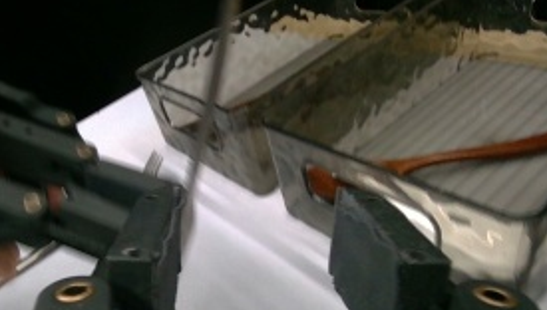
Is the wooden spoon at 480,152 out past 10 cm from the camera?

Yep.

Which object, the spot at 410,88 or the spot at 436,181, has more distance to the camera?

The spot at 410,88.

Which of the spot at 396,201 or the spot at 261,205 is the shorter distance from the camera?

The spot at 396,201.

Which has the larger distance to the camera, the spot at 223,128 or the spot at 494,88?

The spot at 494,88.

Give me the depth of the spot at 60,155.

15.6 cm.

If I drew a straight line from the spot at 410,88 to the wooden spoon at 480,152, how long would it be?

9.2 cm.

